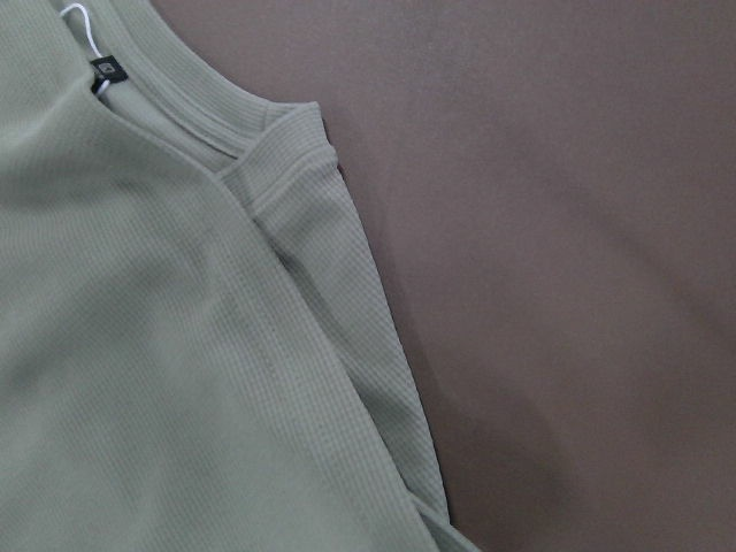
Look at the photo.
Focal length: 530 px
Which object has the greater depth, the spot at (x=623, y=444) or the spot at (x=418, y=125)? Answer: The spot at (x=418, y=125).
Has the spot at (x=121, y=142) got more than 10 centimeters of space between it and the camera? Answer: Yep.
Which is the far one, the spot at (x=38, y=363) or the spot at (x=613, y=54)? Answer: The spot at (x=38, y=363).
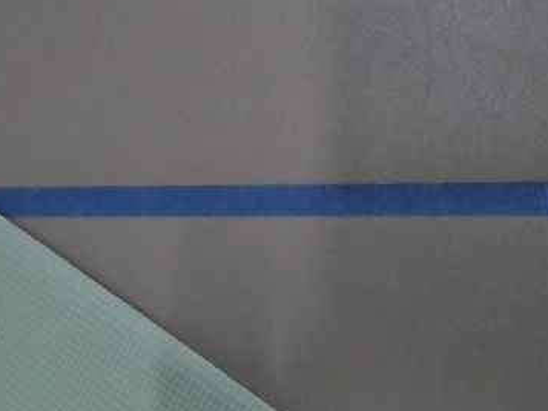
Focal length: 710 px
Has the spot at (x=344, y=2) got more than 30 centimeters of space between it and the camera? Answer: Nope.
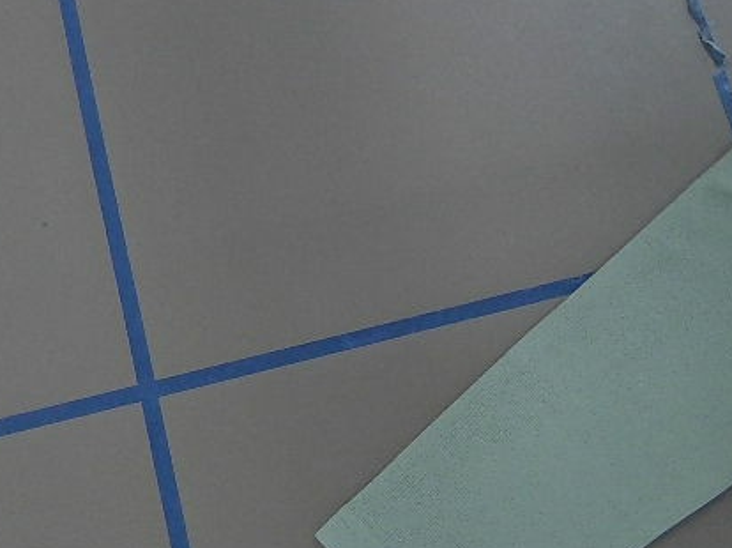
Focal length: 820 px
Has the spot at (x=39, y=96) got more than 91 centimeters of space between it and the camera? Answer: Nope.
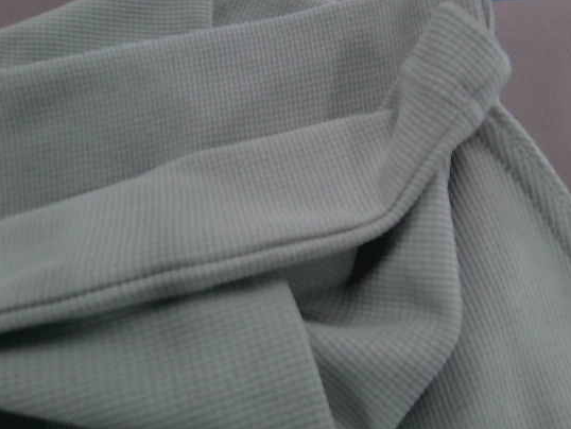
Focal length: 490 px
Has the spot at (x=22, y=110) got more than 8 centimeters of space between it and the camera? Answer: Yep.
